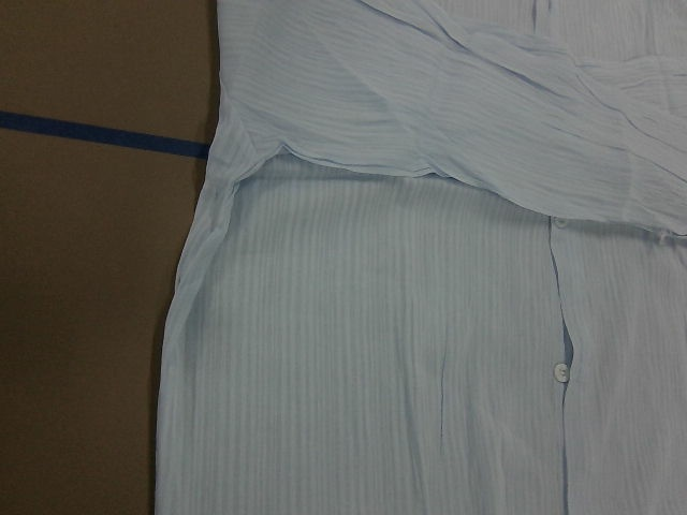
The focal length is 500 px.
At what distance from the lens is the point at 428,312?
1.041ft

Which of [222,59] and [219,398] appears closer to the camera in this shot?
[219,398]

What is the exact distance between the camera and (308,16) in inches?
13.51

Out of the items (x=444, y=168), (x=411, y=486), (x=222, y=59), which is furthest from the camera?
(x=444, y=168)

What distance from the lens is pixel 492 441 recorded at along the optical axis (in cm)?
31.0

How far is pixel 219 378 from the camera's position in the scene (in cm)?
27.2

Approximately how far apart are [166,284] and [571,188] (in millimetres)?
295

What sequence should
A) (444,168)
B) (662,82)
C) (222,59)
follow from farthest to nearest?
(662,82) → (444,168) → (222,59)

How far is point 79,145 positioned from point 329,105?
0.500ft

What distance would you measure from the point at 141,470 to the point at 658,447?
335mm

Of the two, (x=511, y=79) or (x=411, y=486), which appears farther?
(x=511, y=79)

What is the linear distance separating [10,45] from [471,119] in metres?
0.294

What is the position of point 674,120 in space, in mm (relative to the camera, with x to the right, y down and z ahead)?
(286, -121, 430)

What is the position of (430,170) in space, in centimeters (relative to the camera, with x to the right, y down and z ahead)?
(6.0, -6.2, 34.3)

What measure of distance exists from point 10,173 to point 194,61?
0.124 meters

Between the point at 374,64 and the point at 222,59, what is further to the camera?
the point at 374,64

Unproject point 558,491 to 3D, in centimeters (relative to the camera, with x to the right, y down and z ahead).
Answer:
(13.6, 14.7, 31.5)

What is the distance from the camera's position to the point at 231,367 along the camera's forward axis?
276 millimetres

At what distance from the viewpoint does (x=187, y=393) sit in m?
0.265

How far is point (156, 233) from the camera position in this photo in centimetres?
28.0

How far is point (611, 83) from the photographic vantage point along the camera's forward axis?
417 millimetres

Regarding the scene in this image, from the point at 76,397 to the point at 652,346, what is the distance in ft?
1.241

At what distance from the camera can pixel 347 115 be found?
13.13 inches
